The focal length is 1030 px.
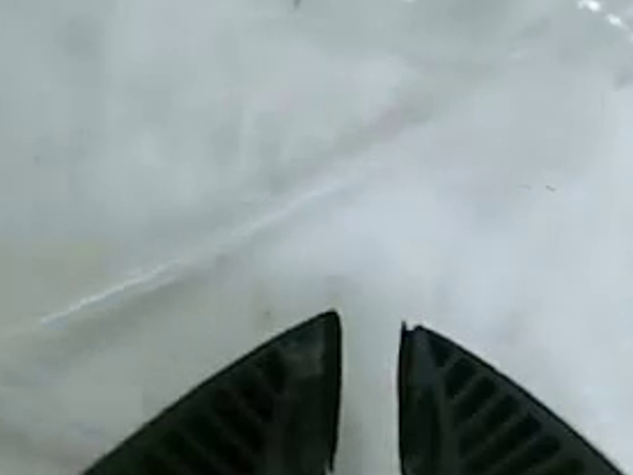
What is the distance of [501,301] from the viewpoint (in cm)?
14.1

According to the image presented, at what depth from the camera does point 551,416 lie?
11.4 centimetres

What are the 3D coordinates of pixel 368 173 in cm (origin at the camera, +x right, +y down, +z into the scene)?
(0.7, -0.9, 14.5)

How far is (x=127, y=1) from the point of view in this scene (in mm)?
148

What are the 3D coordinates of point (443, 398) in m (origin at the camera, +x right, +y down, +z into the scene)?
(0.015, 0.019, 0.119)

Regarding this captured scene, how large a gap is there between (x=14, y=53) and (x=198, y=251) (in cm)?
3.7

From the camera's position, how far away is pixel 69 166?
0.493 feet

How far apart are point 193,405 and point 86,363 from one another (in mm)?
39

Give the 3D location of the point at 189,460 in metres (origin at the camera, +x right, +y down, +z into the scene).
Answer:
(-0.013, 0.023, 0.109)

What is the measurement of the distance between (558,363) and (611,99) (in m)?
0.038

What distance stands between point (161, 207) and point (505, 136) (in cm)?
5.0

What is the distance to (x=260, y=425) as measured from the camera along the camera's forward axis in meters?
0.115

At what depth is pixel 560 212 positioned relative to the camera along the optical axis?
0.464ft

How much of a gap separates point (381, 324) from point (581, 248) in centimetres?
3.0

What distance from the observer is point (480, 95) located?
0.144 metres

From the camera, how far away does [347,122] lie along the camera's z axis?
0.477ft

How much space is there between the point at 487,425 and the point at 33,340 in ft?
0.232

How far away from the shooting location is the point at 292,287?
0.483ft
